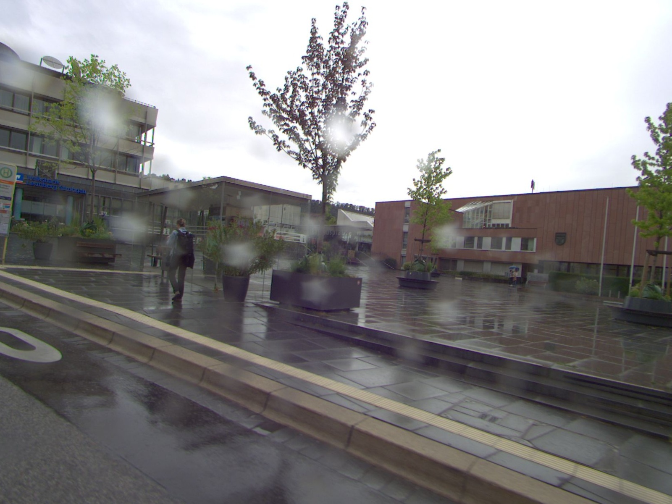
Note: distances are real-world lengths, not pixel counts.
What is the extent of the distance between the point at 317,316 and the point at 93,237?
1116 cm

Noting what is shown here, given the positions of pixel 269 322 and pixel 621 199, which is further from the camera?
pixel 621 199

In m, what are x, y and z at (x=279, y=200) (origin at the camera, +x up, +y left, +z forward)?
(1.52, 1.77, 12.91)

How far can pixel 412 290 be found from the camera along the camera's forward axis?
20.7 meters

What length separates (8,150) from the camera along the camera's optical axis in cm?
3844

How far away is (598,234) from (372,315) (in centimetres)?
3754

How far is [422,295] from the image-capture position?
68.7 feet

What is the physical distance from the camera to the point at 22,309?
7.39 m

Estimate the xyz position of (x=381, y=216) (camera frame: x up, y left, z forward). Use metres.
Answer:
(5.05, -6.71, 61.80)

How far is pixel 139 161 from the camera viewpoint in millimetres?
46070

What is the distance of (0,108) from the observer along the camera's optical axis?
3805 cm

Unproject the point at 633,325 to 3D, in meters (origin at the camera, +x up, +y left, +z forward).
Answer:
(-2.37, -9.97, 13.85)

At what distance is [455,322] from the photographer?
30.9 feet

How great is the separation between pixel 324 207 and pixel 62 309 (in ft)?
17.7

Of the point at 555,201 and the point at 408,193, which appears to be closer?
the point at 408,193

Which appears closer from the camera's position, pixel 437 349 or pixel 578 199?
pixel 437 349

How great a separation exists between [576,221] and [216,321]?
41.2 m

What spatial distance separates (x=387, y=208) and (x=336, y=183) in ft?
171

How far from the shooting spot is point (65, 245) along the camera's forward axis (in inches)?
600

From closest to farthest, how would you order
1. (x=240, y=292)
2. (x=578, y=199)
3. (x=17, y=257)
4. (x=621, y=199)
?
(x=240, y=292), (x=17, y=257), (x=621, y=199), (x=578, y=199)

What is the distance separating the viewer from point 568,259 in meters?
40.0

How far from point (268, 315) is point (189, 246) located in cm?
209

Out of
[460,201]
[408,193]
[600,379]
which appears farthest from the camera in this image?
[460,201]
